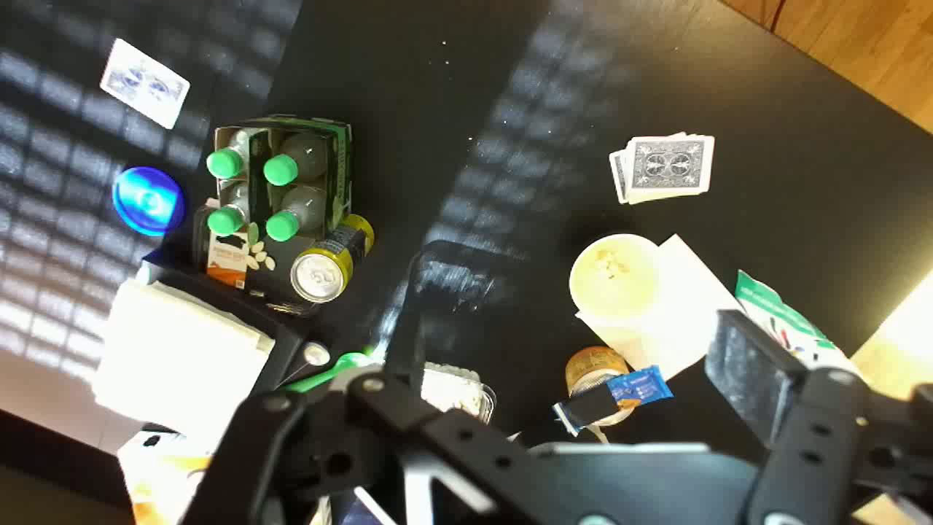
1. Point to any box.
(x=342, y=164)
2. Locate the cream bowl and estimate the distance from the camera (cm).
(x=614, y=273), 67.1 centimetres
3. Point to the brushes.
No brushes in view
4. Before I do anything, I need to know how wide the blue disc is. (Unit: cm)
9.3 centimetres
